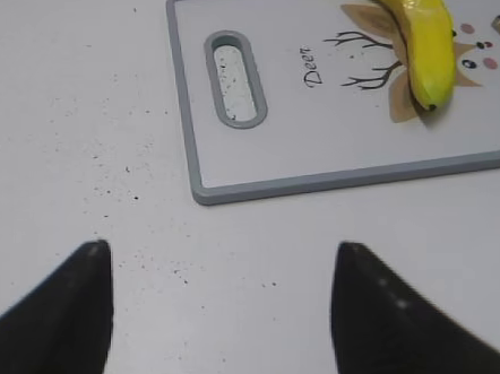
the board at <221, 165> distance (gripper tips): 27.0 centimetres.
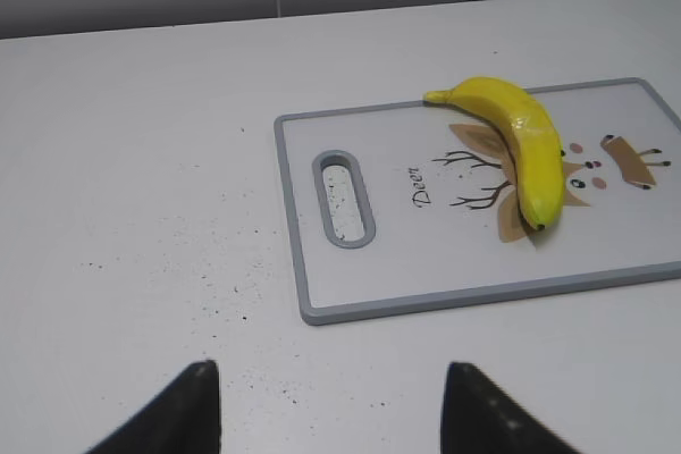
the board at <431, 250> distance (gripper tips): 30.0 centimetres.
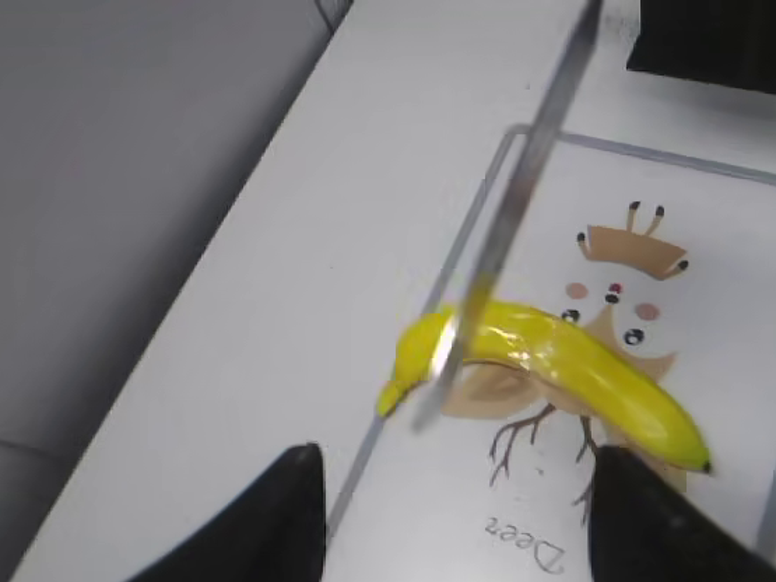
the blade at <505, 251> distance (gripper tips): 30.6 centimetres.
